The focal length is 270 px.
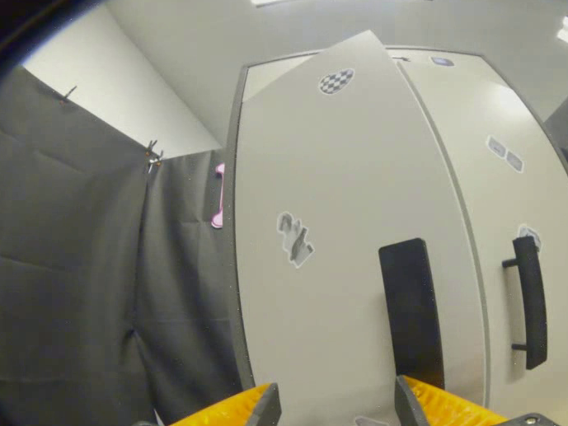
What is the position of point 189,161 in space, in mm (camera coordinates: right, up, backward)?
(-486, 308, -1265)

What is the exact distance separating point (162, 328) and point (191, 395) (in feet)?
0.984

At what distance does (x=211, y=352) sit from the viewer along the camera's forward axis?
76.2 centimetres

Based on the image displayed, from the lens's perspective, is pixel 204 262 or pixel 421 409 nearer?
pixel 421 409

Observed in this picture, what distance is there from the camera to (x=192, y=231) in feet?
3.330

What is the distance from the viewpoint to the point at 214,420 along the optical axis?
0.081 m

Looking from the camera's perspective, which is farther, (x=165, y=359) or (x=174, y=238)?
(x=174, y=238)

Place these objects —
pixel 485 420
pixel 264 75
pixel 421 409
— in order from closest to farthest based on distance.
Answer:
1. pixel 485 420
2. pixel 421 409
3. pixel 264 75

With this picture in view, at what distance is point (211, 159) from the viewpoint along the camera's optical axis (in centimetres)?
125.0

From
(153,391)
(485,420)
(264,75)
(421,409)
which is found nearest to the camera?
(485,420)

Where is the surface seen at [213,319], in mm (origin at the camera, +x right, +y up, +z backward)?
(-258, -401, -817)

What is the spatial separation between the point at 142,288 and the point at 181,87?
2.116 m

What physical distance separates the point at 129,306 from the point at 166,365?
290 millimetres

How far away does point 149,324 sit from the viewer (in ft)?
2.701

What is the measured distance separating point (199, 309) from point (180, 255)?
0.249m

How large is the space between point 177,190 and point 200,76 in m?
1.590

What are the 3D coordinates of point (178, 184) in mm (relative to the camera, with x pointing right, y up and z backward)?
(-499, 161, -1173)

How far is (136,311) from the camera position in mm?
854

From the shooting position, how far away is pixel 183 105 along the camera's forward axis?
2.279 m

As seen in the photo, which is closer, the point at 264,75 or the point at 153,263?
the point at 264,75

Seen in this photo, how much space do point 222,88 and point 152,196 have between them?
65.34 inches

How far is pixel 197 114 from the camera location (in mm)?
2560

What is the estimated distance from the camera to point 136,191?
111.5 cm
